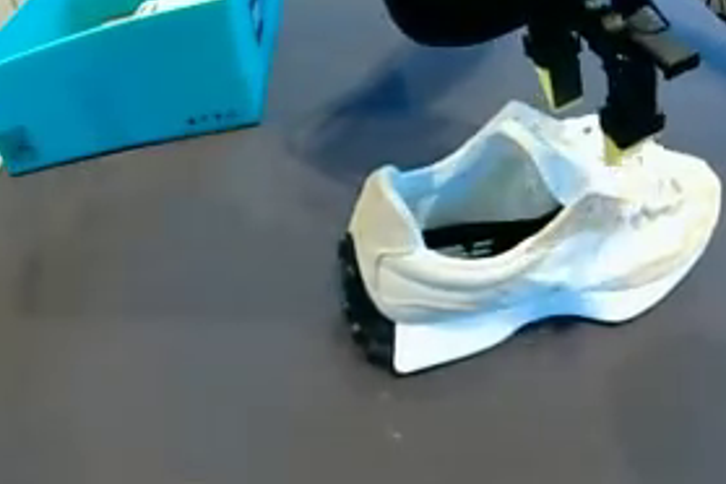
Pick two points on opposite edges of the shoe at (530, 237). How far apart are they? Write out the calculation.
Physical span ≈ 13.0 cm
Endpoints: (500, 113), (549, 316)
Apparent span = √((549 - 500)² + (316 - 113)²) = 209 px
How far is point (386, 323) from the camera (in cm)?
33.1
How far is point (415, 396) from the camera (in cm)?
33.6
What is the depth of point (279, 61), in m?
0.573
